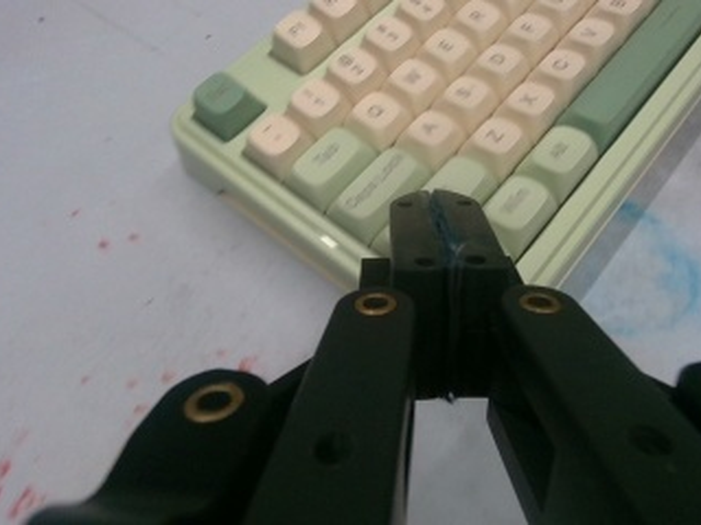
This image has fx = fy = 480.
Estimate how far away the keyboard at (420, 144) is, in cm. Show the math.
Physical span ≈ 16.5 cm
Opposite edges: (178, 144), (662, 144)
Span in the image = 662 - 178 = 484 px
Distance = focal length * physical span / span in the image = 480 * 16.5 / 484 = 16.4 cm
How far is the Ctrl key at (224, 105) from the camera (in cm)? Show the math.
Physical span ≈ 1.9 cm
Opposite edges: (206, 126), (242, 85)
Span in the image = sqrt((242 - 206)^2 + (126 - 85)^2) = 55 px
Distance = focal length * physical span / span in the image = 480 * 1.9 / 55 = 16.6 cm
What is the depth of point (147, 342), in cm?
16.3
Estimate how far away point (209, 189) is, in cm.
19.2
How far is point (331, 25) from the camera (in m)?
0.174
